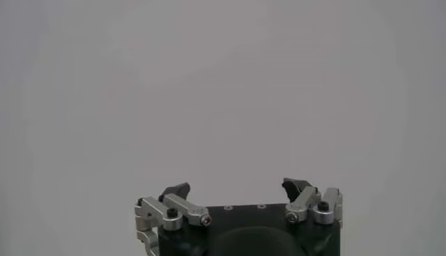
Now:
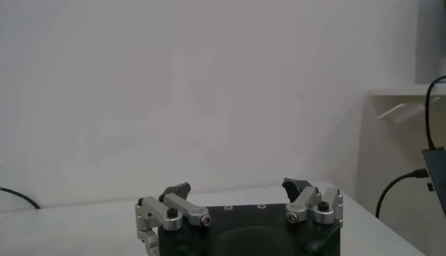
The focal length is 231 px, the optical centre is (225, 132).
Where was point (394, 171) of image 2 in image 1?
out of view
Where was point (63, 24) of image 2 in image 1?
[179, 121]
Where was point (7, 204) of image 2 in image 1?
out of view
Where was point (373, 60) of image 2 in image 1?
out of view
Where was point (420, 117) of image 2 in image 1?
out of view
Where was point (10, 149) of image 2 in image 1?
[110, 233]
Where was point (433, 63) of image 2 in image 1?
out of view
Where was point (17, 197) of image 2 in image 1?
out of view
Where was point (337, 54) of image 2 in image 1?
out of view
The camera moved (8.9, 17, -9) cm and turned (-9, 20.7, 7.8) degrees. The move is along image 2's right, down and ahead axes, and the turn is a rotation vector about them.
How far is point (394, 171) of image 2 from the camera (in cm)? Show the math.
Match in image 1: out of view, so can't triangulate
Estimated depth ~ 55.4 cm
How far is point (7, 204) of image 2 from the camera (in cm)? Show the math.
Match in image 1: out of view, so can't triangulate
Estimated depth ~ 55.8 cm
